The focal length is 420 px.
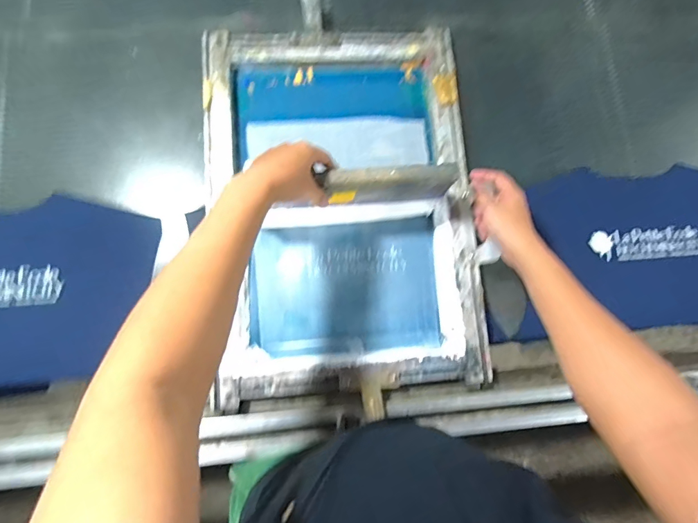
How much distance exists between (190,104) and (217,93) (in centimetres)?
5.1

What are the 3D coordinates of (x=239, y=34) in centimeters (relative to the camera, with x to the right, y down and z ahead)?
(-17.6, -36.4, 66.7)

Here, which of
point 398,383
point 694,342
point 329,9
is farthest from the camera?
point 694,342

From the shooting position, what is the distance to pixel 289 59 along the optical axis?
0.668 metres

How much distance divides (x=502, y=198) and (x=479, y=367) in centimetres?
24.4

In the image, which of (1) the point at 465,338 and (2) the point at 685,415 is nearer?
(2) the point at 685,415

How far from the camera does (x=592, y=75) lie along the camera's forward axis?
74.1 cm

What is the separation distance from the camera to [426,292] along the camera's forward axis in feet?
2.095

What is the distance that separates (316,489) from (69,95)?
2.235ft

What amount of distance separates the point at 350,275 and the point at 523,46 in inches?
20.39

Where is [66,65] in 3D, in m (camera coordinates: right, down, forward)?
(-0.447, -0.311, 0.660)

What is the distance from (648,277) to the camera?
829mm

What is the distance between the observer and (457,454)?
358 millimetres

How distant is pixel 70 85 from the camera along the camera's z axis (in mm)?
655

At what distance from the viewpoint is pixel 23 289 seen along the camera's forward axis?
59.6cm

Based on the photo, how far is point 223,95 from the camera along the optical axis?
644 mm

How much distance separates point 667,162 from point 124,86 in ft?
3.024

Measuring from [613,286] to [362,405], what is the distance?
0.618 metres

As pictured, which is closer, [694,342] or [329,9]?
[329,9]

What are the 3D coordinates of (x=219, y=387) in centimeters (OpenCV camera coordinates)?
(-17.9, 17.4, 57.6)

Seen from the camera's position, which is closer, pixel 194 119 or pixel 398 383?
pixel 398 383

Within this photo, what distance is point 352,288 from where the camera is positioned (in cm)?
63.7

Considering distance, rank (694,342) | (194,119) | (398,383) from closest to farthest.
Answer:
1. (398,383)
2. (194,119)
3. (694,342)
